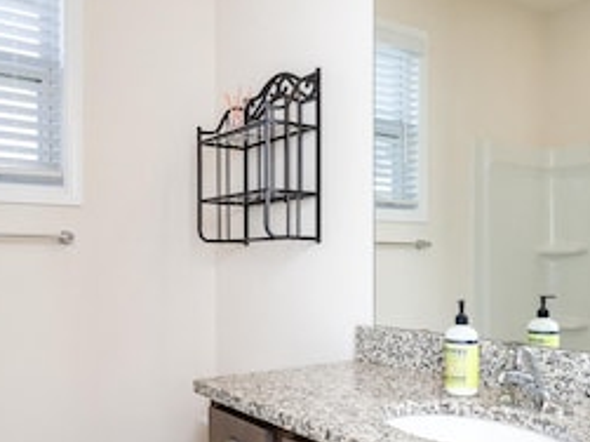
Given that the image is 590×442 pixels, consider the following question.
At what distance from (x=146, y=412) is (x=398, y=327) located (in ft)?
3.78

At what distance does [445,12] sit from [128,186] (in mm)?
1288

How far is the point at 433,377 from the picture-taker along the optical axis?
1539mm

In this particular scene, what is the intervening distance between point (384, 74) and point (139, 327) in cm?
131

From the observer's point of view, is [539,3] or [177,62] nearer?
[539,3]

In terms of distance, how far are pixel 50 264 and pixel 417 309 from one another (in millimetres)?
1286

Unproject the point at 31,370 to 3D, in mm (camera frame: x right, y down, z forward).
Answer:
(-927, 528, 2055)

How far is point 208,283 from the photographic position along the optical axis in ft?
8.18

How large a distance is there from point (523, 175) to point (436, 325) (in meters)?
0.44

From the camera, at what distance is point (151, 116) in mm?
2375

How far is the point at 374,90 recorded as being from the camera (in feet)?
5.91

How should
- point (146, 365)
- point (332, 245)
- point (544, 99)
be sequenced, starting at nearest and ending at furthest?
point (544, 99) → point (332, 245) → point (146, 365)

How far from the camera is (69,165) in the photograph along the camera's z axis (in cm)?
216

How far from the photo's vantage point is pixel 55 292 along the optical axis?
6.94 feet

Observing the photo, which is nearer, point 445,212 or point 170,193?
point 445,212

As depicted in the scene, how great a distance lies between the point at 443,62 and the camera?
167cm

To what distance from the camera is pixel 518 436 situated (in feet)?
3.87

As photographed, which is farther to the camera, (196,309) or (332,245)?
(196,309)

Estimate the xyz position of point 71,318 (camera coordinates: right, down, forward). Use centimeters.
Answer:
(-82, 36, 215)

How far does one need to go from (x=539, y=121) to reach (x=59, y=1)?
170cm

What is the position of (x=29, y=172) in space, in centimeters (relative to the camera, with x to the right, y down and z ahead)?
(-93, -16, 208)

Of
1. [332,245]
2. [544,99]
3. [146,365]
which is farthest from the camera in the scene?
[146,365]

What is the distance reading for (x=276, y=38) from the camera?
7.18 feet
